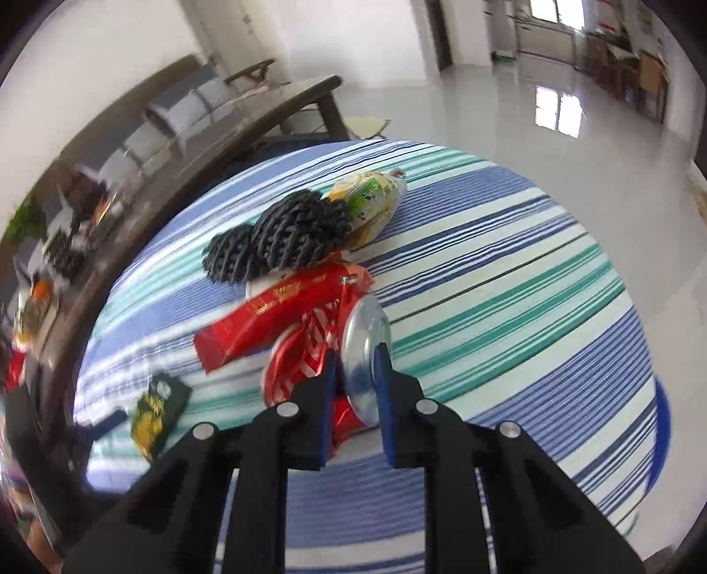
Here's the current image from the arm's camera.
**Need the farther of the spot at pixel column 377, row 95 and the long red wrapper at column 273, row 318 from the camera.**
The spot at pixel column 377, row 95

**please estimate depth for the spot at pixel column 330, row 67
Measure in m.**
1.936 metres

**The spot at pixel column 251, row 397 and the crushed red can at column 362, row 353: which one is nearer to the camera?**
The crushed red can at column 362, row 353

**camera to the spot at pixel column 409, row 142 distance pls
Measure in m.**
0.317 metres

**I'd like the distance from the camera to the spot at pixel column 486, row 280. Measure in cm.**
17.9 centimetres

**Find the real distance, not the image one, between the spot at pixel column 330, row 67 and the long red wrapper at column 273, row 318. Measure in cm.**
281.6 centimetres

